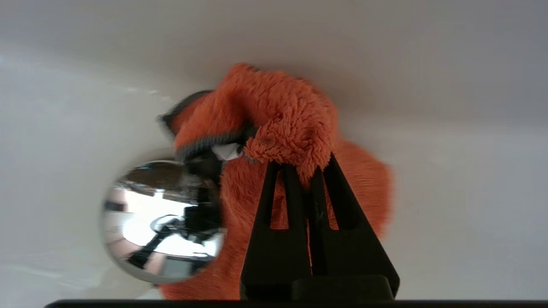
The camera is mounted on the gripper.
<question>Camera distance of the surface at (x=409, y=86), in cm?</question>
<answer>About 16.0 centimetres.</answer>
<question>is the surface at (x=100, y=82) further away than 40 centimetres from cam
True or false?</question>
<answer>False.</answer>
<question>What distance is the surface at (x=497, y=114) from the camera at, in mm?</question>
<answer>About 157 millimetres.</answer>
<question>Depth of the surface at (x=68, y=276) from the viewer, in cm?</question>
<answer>About 17.1 centimetres.</answer>
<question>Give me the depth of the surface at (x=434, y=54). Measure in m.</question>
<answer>About 0.141 metres.</answer>
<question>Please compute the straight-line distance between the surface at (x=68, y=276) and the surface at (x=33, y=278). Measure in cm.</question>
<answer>About 1.9 centimetres.</answer>
